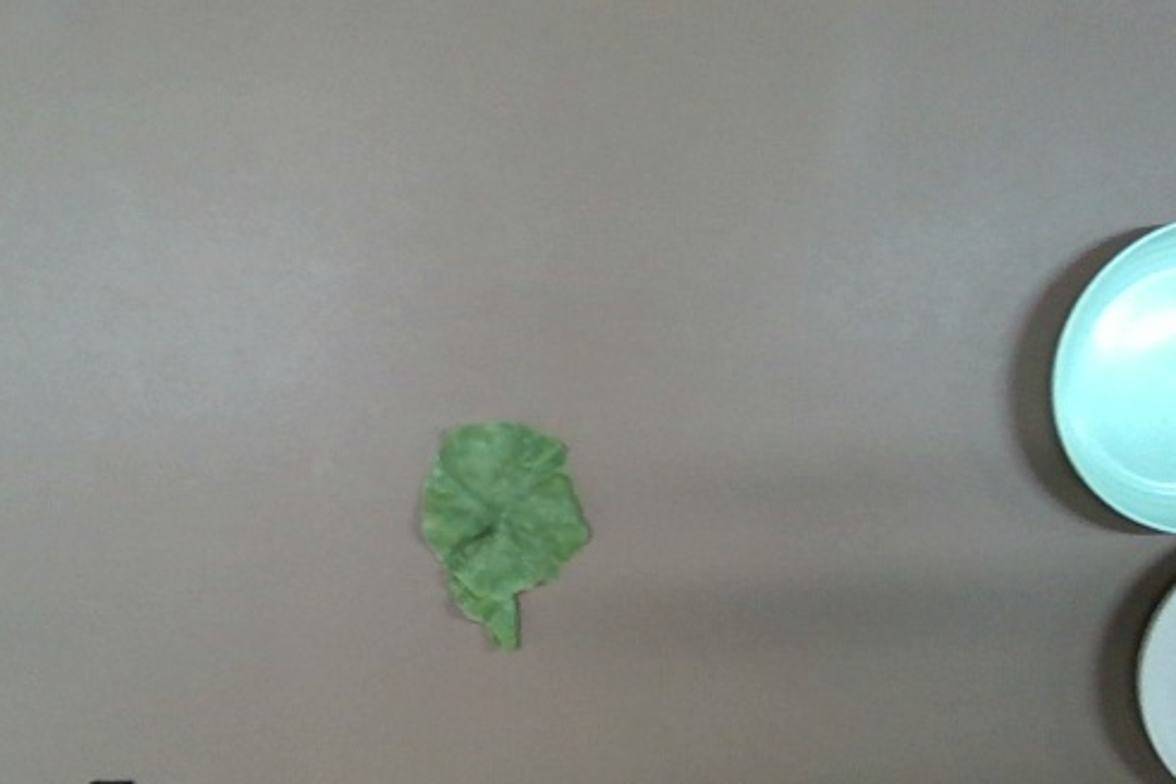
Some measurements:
Ignore everything else; how wide is the leaf at 503,522? 10.5cm
Straight-line distance, the blue plate at 1141,366 to the leaf at 503,522? 41.9cm
